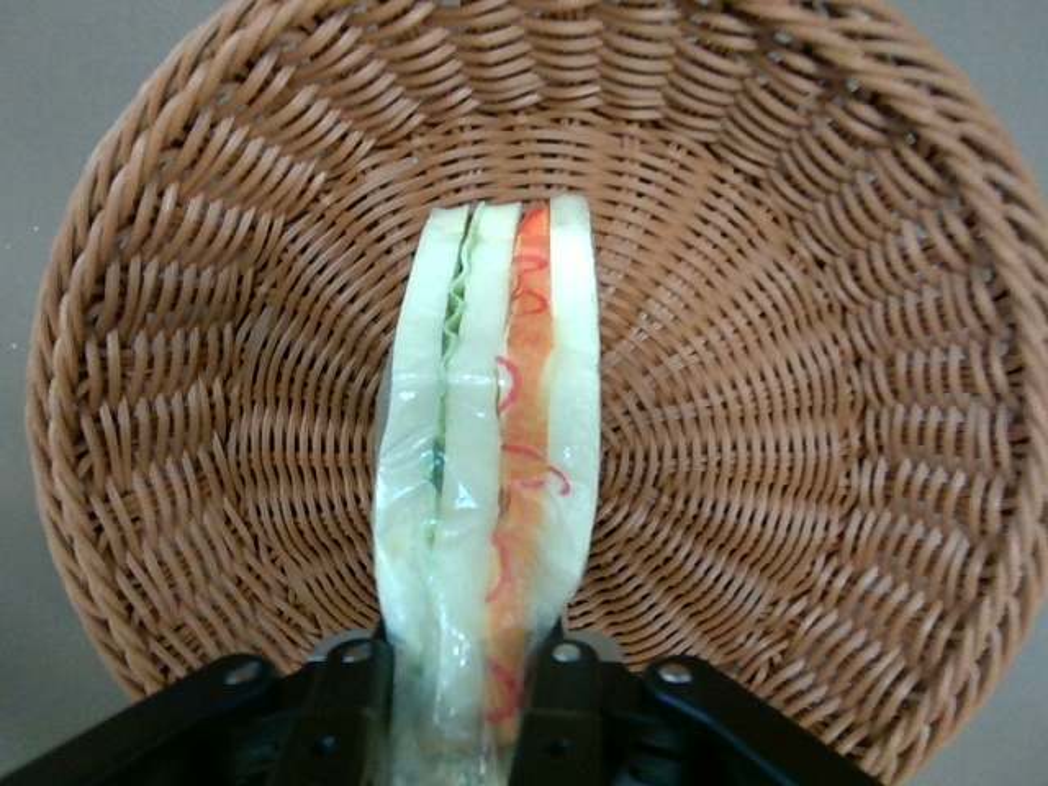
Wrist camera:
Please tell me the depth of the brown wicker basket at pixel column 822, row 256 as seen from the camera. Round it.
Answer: ~8 in
